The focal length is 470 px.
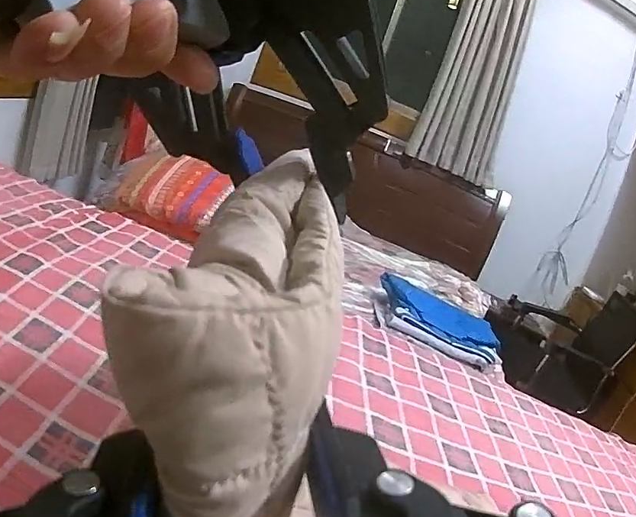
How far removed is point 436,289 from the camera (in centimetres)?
266.4

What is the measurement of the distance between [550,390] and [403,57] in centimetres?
233.3

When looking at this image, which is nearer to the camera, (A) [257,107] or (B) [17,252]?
(B) [17,252]

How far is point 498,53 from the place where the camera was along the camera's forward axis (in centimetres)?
278.3

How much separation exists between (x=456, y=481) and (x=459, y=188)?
2.806 meters

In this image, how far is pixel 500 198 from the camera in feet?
10.210

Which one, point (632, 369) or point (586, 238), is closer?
point (632, 369)

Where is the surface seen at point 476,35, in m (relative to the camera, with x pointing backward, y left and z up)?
(-2.795, -1.106, 1.475)

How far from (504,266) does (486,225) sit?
36.1 centimetres

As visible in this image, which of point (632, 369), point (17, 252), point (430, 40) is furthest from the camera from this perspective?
point (430, 40)

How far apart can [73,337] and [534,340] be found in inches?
108.56

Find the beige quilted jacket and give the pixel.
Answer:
(227, 331)

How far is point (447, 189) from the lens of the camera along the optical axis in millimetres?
3133

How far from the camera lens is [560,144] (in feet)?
9.803

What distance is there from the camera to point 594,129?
2.912m

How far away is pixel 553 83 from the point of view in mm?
2867

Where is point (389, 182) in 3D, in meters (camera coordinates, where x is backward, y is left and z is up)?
(-3.182, -0.491, 0.513)

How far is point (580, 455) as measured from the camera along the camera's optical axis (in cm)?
70.7
